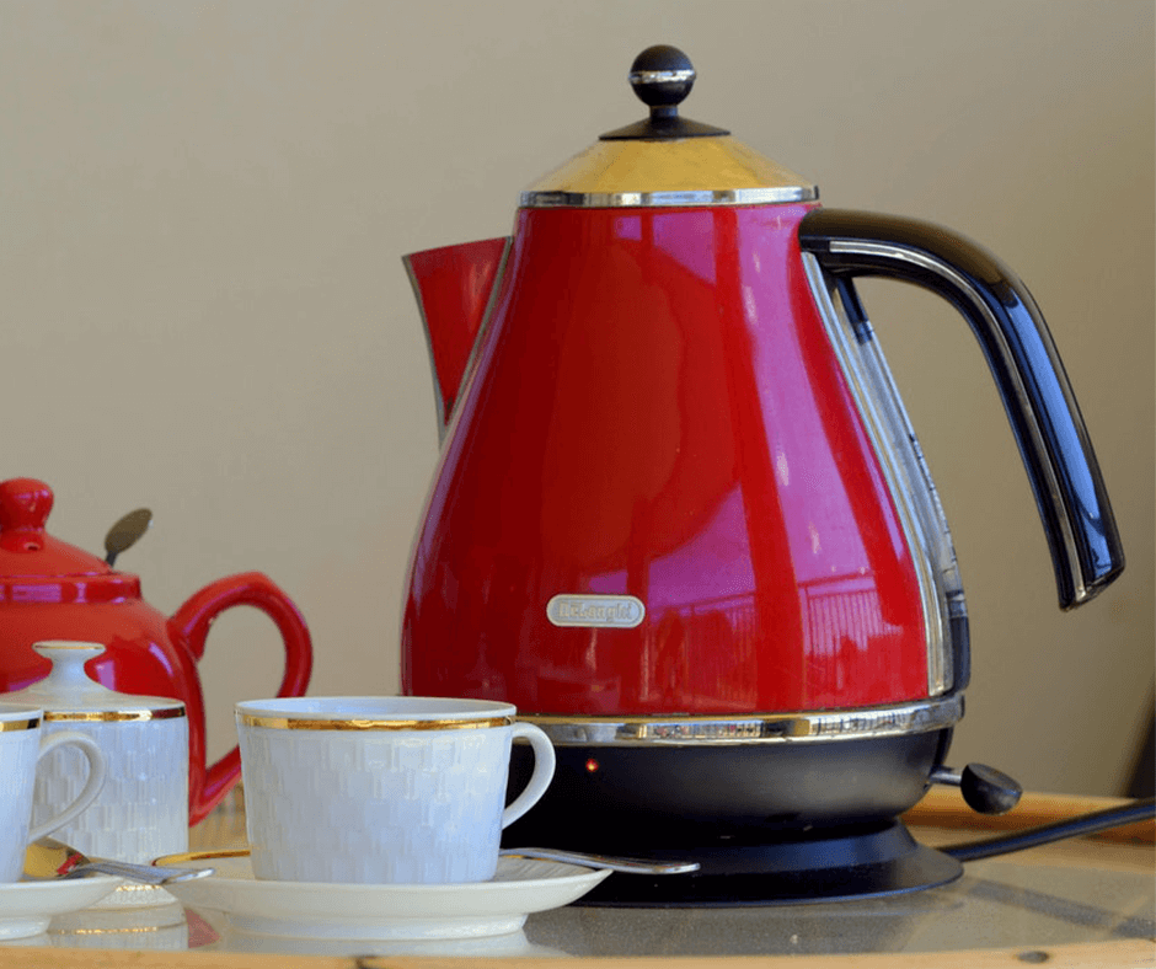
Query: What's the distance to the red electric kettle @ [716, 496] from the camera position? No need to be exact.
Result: about 86 cm
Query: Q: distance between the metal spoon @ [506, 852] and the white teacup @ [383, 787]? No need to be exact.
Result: about 8 cm
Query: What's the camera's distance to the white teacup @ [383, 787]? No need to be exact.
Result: about 75 cm
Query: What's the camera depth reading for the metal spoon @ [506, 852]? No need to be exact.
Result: about 83 cm
